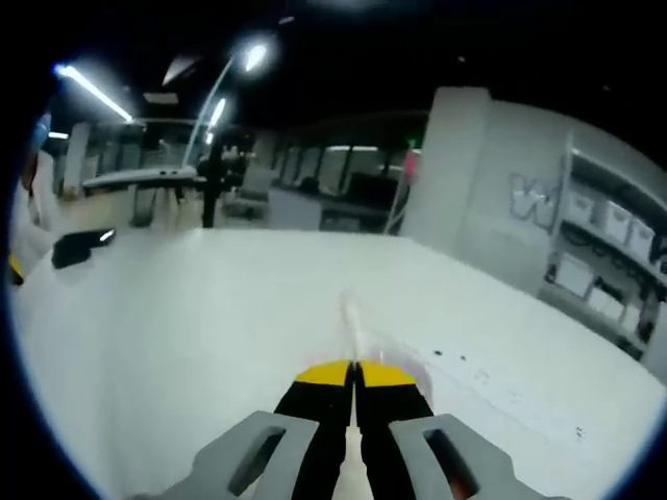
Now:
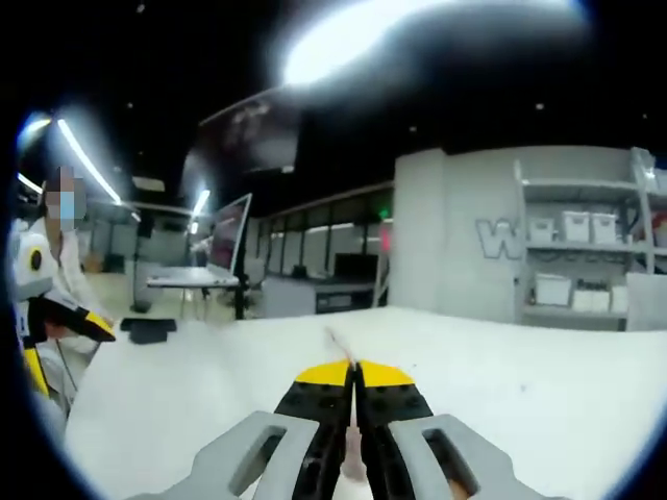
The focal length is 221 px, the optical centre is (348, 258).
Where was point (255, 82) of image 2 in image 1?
out of view
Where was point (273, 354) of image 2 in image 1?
[204, 283]
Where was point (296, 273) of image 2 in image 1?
[305, 185]
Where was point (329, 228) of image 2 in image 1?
[351, 149]
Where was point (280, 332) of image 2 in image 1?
[241, 248]
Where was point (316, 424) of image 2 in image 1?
on the gripper
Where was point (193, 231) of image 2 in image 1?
[207, 142]
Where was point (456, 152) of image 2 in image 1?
[503, 99]
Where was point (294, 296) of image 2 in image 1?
[298, 210]
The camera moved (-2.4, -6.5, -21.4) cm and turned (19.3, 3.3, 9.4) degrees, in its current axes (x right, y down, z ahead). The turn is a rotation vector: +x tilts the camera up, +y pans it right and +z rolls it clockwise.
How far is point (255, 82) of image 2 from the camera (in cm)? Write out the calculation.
Same point in image 1: out of view, so can't triangulate
Depth by eye ≈ 160.6 cm
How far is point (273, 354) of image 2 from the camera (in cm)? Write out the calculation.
Same point in image 1: (204, 283)
Lens distortion: too large to triangulate
Depth by eye ≈ 40.8 cm
